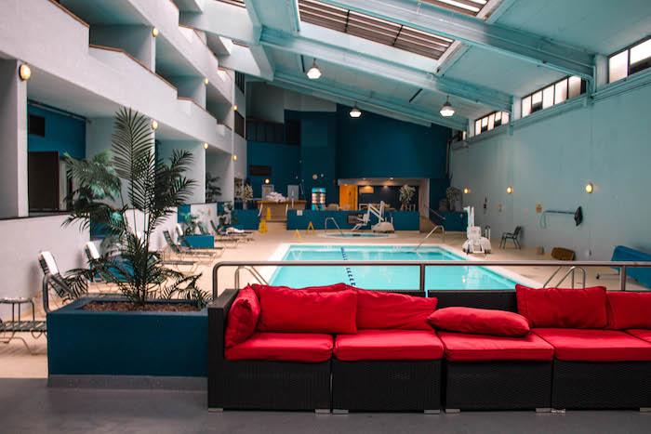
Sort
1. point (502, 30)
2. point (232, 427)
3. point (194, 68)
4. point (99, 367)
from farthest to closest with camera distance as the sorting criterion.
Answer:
point (194, 68), point (502, 30), point (99, 367), point (232, 427)

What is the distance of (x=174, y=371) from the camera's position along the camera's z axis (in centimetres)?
365

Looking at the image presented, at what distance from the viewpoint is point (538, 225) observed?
543 inches

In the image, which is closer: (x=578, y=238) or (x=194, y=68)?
(x=578, y=238)

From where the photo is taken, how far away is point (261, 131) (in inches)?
1077

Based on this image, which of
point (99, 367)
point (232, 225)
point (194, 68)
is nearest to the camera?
point (99, 367)

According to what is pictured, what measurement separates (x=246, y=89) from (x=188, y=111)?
1389 centimetres

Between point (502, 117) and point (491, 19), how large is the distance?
7527mm

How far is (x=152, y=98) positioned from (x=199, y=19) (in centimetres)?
433

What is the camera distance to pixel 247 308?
11.2 feet

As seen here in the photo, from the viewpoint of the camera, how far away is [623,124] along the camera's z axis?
9.75m

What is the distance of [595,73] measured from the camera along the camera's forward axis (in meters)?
10.5

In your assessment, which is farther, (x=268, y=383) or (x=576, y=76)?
(x=576, y=76)

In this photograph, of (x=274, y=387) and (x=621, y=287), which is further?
(x=621, y=287)

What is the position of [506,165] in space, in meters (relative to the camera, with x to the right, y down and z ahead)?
(6.06, -1.71, 16.28)

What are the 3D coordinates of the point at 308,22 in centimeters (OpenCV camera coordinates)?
(-49, -548, 1371)

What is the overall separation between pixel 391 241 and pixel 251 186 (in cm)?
1250

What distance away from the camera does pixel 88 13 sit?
10844mm

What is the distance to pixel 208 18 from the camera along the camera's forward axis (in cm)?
1448

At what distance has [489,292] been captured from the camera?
403cm

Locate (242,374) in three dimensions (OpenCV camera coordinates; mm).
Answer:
(-564, 1071, 3295)

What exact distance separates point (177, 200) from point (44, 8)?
4.63m

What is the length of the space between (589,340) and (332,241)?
12692mm
